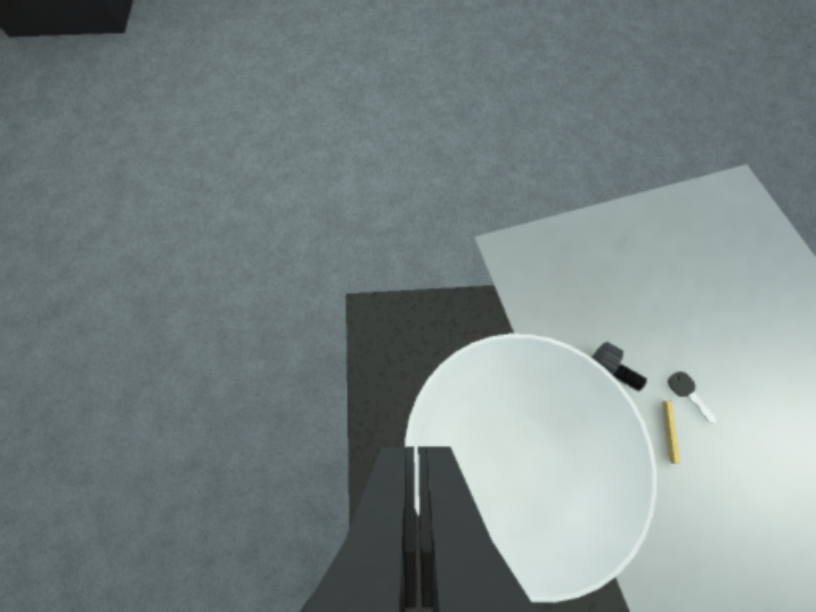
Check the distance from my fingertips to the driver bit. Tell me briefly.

The driver bit lies roughly 14.7 in from the fingertips.

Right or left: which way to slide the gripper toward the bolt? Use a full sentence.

Relative to the end effector, the bolt falls on the right.

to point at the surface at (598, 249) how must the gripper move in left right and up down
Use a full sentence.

Depth aside, aligning with the surface at (598, 249) needs a move of 8.1 in right and 0.8 in up.

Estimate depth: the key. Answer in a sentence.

The distance between the camera and the key comes out to 15.7 in.

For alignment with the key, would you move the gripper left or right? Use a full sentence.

Relative to my fingers, the key is on my right.

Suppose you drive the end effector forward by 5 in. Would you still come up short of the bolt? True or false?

true

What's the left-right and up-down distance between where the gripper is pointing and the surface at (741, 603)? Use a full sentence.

Aligning the claw with the surface at (741, 603) in the gripper's own frame takes 10.7 in right and 9.9 in down.

